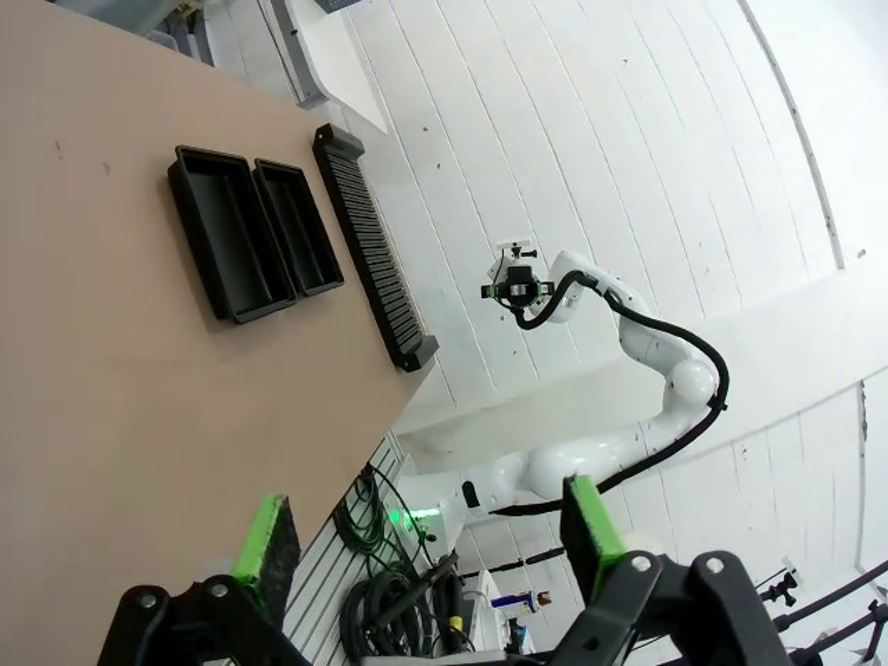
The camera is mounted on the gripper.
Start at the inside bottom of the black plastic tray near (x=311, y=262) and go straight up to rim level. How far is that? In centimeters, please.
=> 2.6
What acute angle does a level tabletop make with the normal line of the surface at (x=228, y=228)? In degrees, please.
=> 90
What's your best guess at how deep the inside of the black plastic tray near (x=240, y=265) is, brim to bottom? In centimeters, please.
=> 2.5
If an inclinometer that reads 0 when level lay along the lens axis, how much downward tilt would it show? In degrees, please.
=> 12
